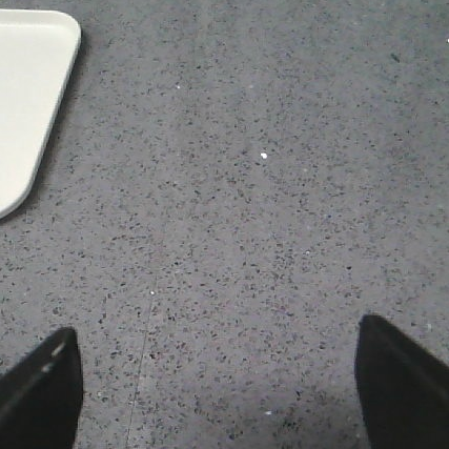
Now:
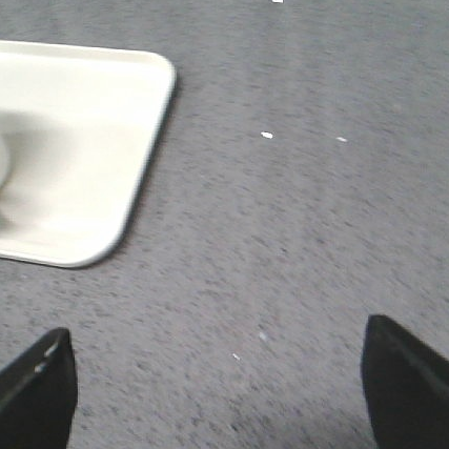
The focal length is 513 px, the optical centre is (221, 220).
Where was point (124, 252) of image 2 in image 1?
[35, 207]
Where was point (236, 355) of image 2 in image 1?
[153, 294]
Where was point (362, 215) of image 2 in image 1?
[271, 155]
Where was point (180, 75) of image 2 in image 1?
[87, 33]
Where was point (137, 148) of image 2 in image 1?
[45, 106]
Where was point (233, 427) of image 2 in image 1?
[152, 360]
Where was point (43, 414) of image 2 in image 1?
on the gripper
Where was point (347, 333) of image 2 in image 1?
[260, 263]
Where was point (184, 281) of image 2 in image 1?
[99, 229]
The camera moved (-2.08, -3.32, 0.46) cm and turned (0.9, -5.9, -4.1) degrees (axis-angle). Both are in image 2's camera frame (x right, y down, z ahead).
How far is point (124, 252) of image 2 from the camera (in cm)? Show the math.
In image 1: (35, 207)
Lens distortion: small
Without the rotation = (35, 207) rotated by (-0.9, 5.9, 4.1) degrees = (94, 204)
Parallax in y = 204 − 252 = -48 px
Pixels from centre = 204 − 220 = -16 px
Depth = (focal length × move down − pixels from centre × move ahead) ÷ parallax = (513 × (-3.32) − (-16) × 0.46) ÷ (-48) = (-1703.16 − (-7.36)) ÷ (-48) = -1695.8 ÷ (-48) = 35.3 cm
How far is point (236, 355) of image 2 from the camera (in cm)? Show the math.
In image 1: (153, 294)
Lens distortion: small
Without the rotation = (153, 294) rotated by (-0.9, 5.9, 4.1) degrees = (201, 298)
Parallax in y = 298 − 355 = -57 px
Pixels from centre = 298 − 220 = 78 px
Depth = (focal length × move down − pixels from centre × move ahead) ÷ parallax = (513 × (-3.32) − 78 × 0.46) ÷ (-57) = (-1703.16 − 35.88) ÷ (-57) = -1739.04 ÷ (-57) = 30.5 cm
